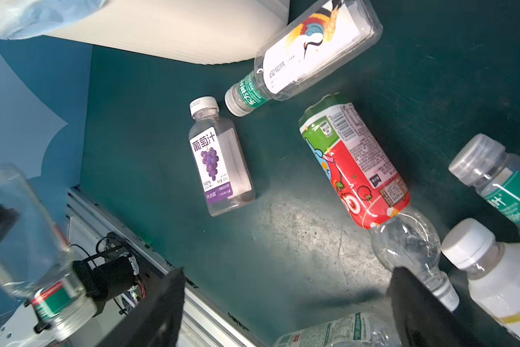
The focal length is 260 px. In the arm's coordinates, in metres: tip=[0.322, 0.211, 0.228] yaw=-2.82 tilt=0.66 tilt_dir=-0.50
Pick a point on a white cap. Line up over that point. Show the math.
White cap: pixel (469, 238)
Going straight down, the gripper lands at: (362, 204)
Offset right in the picture ≈ 0.084 m
Offset up in the picture ≈ -0.021 m
Picture right, in the arm's axes = (cos(yaw), sin(yaw)) = (cos(-2.82), sin(-2.82)) = (-0.949, -0.316)
Picture up, in the arm's axes = (-sin(yaw), cos(yaw)) = (0.316, -0.949)
Move = offset right × picture right + offset up × picture up = 0.084 × (-0.949, -0.316) + (-0.021) × (0.316, -0.949) = (-0.086, -0.007) m
Target = tip + move = (0.322, 0.211) + (-0.086, -0.007) = (0.236, 0.204) m
Length of the move = √((-0.086)² + (-0.007)²) = 0.086 m
Lined up before the move (within 0.02 m)? 0.086 ≥ 0.02, so no
